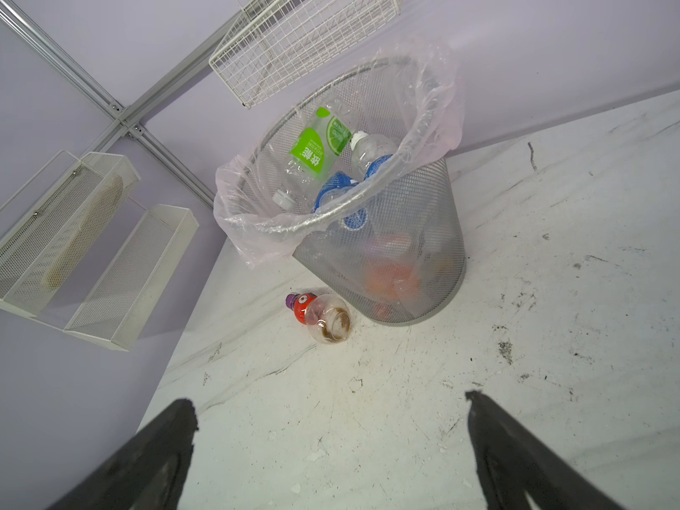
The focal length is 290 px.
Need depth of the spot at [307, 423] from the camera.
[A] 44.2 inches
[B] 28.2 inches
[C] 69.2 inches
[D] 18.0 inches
D
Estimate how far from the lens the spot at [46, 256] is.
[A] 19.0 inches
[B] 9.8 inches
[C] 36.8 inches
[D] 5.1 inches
A
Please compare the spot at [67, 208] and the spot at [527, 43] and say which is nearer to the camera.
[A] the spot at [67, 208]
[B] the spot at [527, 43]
B
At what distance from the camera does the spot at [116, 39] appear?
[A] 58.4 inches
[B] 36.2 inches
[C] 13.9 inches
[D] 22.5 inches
D
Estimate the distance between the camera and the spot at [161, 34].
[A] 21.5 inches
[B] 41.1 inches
A
